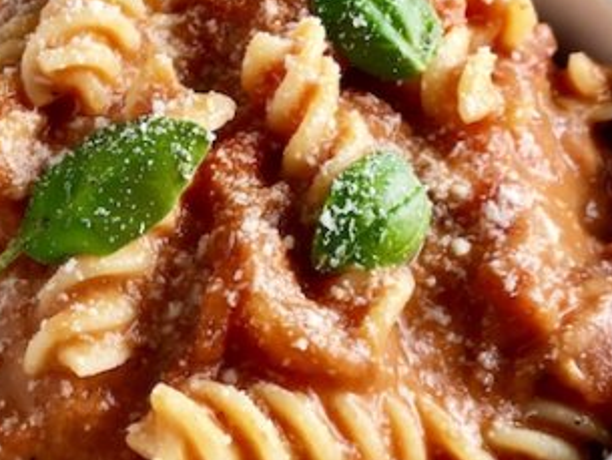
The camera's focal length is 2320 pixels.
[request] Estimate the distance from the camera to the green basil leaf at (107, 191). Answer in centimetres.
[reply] 30.8
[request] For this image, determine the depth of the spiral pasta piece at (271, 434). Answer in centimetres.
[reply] 29.9
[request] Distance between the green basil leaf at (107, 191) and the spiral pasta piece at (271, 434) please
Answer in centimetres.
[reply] 3.9
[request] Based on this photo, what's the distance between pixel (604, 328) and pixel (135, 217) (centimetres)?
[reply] 6.8
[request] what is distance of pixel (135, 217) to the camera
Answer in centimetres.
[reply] 30.8
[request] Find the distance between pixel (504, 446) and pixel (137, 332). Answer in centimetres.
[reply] 5.2
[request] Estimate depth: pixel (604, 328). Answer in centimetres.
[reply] 32.3
